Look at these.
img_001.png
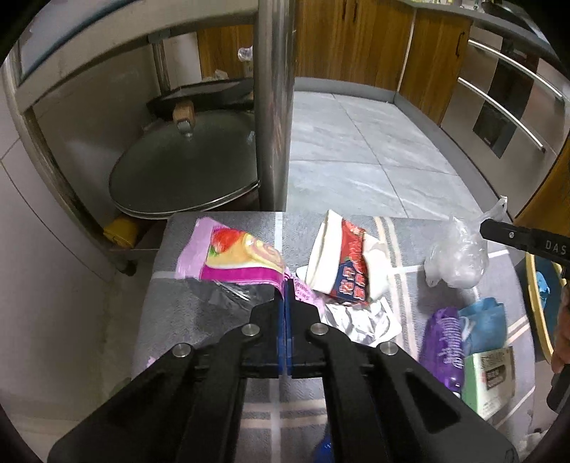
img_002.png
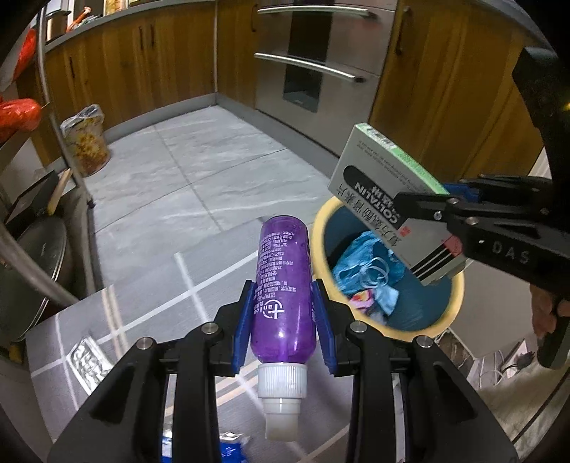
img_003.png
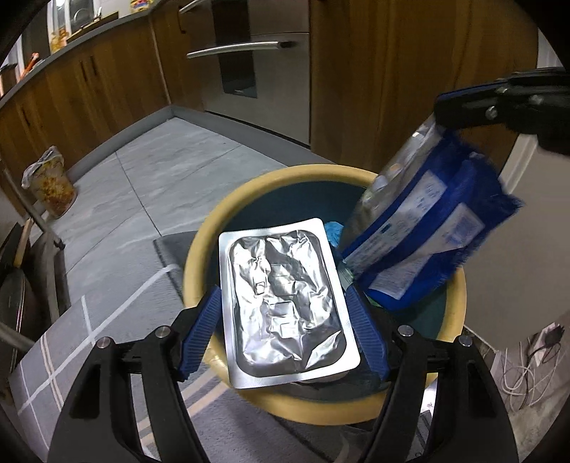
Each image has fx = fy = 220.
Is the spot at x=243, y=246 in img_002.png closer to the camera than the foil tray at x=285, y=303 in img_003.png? No
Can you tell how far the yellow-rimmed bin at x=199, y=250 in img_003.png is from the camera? 184mm
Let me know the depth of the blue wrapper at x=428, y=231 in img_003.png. 123mm
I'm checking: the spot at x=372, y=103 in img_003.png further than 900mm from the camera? No
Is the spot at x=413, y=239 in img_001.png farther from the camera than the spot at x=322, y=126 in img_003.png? No
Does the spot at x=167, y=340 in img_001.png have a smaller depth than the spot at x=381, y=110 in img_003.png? Yes
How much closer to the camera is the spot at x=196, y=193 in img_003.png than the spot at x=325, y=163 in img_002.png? 141mm
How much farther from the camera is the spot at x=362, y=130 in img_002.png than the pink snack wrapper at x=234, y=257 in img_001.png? 27mm
